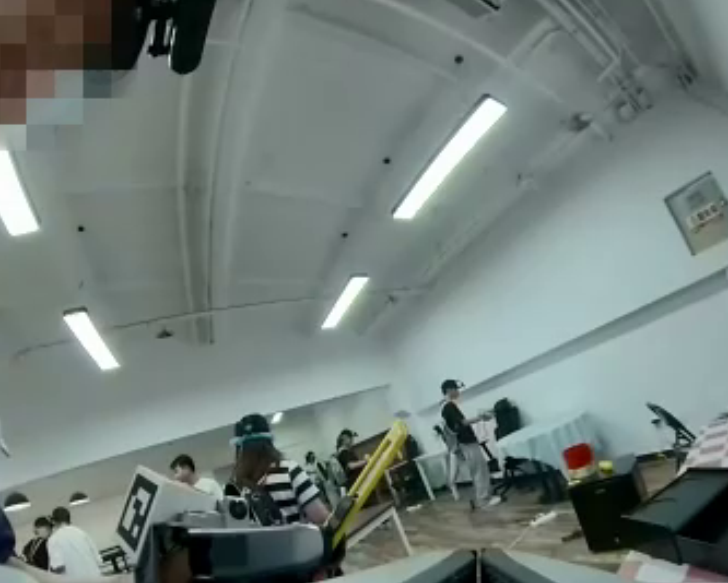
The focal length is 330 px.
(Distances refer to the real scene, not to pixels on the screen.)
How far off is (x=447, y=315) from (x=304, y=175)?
2.586 meters

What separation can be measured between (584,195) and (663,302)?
1269mm

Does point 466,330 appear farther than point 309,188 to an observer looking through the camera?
Yes

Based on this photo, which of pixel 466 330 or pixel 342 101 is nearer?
pixel 342 101

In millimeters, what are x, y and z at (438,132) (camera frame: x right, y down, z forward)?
(555, -1385, 2823)

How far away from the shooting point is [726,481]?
0.970 ft

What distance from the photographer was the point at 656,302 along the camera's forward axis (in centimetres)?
214.7

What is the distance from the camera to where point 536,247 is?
3.248 meters

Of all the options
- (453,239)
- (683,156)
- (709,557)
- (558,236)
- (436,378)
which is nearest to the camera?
(709,557)

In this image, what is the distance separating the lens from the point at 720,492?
0.286 m

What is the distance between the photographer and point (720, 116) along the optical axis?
1614mm

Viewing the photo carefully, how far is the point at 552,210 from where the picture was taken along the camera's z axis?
10.087 feet

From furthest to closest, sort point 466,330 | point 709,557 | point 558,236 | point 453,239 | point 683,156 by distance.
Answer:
point 466,330, point 453,239, point 558,236, point 683,156, point 709,557

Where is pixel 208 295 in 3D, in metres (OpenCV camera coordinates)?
(-1.841, -0.006, 4.110)

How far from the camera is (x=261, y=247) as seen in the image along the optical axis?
3.826 meters

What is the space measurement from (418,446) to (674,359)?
4.445 m

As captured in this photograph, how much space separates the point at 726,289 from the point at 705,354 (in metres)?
0.589

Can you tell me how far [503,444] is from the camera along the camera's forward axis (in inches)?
102.99

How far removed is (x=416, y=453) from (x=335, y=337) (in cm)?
246.0

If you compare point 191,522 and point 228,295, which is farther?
point 228,295

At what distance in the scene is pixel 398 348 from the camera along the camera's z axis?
225.89 inches

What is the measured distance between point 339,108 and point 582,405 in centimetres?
353.2

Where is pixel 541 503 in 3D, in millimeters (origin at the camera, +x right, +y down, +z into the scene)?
(1623, 2022, 2410)
